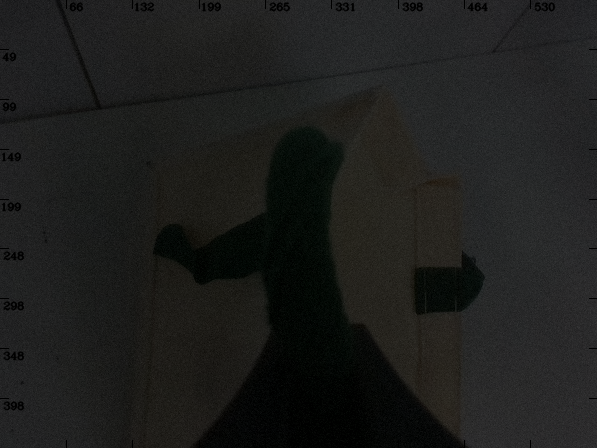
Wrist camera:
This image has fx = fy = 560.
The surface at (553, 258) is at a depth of 54.3 cm.
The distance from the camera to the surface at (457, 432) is 48.5 cm.
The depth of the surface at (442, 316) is 49.6 cm.
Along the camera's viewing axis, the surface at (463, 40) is 54.7 cm out.
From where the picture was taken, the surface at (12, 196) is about 48.1 cm away.
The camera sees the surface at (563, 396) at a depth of 51.1 cm.
